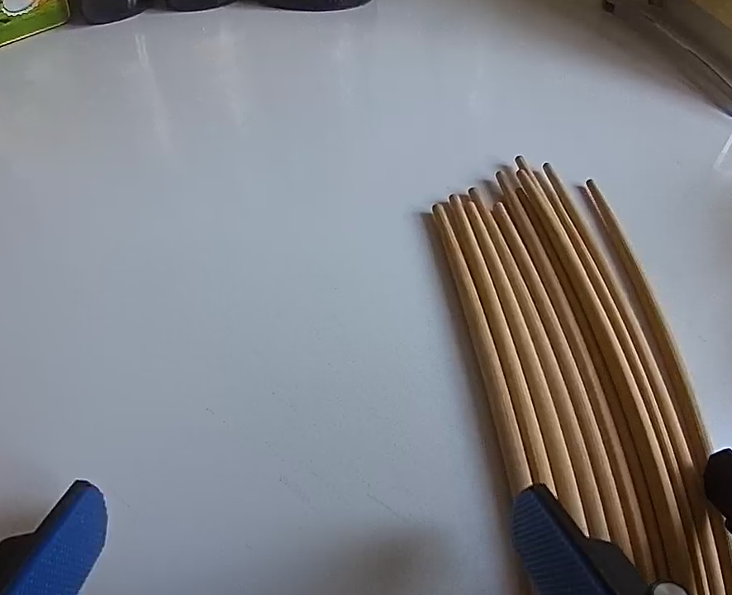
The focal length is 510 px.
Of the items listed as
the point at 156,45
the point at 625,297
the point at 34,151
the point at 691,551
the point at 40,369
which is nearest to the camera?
the point at 691,551

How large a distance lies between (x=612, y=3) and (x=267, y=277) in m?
0.529

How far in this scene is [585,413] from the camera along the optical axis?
14.6 centimetres

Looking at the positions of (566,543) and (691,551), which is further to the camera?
(691,551)

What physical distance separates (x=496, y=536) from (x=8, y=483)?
14.4cm

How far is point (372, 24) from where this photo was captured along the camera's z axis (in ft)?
1.054

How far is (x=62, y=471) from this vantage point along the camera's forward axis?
12.2cm

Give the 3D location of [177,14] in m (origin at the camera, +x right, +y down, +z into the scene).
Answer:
(-0.136, -0.221, 0.325)

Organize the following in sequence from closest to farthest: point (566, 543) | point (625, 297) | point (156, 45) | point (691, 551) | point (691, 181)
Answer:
point (566, 543) → point (691, 551) → point (625, 297) → point (691, 181) → point (156, 45)

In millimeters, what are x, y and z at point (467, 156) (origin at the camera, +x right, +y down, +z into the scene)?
(48, -66, 228)

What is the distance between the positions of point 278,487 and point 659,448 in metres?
0.122

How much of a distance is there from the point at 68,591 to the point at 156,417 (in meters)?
0.065

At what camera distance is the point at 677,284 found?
196mm

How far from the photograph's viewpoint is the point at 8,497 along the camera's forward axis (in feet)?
0.372

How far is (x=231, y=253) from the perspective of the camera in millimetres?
178

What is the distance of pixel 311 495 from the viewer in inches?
5.05

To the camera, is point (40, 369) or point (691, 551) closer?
point (691, 551)

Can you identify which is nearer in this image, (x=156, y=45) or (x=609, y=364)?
(x=609, y=364)

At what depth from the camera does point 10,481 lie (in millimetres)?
116

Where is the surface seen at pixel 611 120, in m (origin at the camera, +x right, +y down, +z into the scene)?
(0.155, -0.112, 0.277)

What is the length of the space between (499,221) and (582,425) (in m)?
0.088

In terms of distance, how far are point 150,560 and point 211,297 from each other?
0.288 ft

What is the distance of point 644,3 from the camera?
448mm
